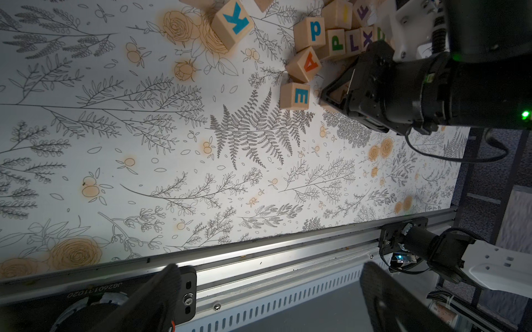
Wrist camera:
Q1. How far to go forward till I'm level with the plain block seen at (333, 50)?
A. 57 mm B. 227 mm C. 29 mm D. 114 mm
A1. B

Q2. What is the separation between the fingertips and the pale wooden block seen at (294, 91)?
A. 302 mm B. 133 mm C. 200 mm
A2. C

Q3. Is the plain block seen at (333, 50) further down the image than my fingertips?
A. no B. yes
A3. A

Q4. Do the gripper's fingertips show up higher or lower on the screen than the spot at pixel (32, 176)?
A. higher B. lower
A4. B

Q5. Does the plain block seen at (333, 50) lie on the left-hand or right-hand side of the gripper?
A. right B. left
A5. A

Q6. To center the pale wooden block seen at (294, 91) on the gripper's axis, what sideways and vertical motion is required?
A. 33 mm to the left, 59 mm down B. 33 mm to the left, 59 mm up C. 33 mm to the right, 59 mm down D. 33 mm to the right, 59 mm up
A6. D

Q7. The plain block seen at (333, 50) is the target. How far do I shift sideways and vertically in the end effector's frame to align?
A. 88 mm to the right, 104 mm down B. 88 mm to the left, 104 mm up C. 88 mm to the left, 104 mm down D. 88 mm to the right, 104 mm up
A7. D

